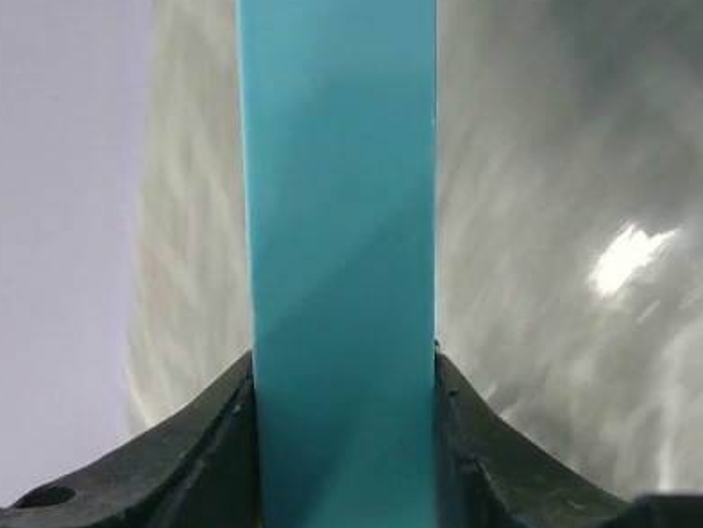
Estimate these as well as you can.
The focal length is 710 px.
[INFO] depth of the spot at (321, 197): 4.5 inches
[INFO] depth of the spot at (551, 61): 6.8 inches
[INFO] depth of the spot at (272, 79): 4.4 inches
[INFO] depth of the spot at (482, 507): 2.9 inches
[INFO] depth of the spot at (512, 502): 2.8 inches
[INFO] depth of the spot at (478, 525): 2.5 inches
